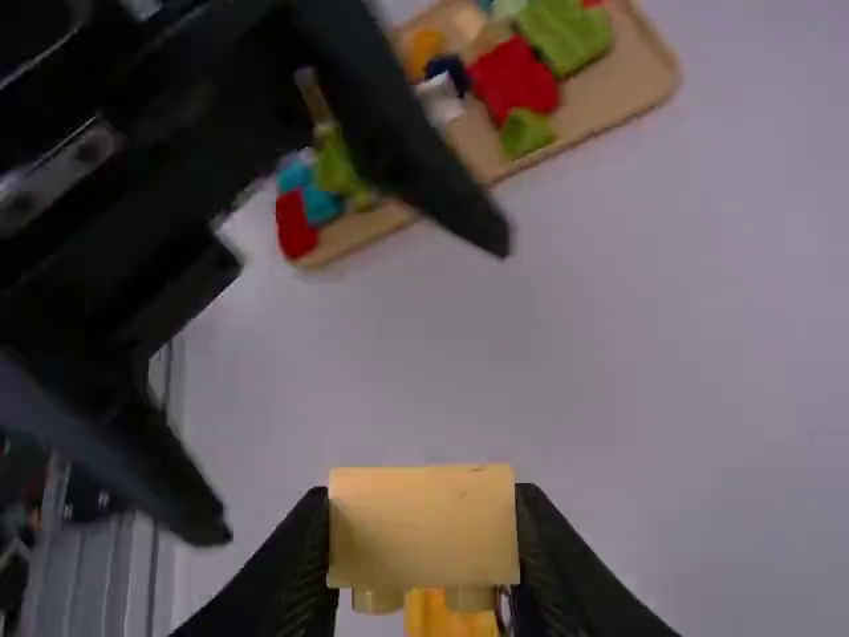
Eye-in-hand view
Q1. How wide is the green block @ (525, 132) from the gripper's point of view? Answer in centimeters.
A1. roughly 4.2 cm

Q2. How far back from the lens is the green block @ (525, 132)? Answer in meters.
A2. It's roughly 0.420 m from the lens.

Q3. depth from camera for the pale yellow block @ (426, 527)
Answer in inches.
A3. It's 3.4 in away.

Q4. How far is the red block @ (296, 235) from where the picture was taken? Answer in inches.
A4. Around 19.4 in.

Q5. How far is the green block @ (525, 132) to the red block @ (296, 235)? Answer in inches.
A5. Roughly 9.0 in.

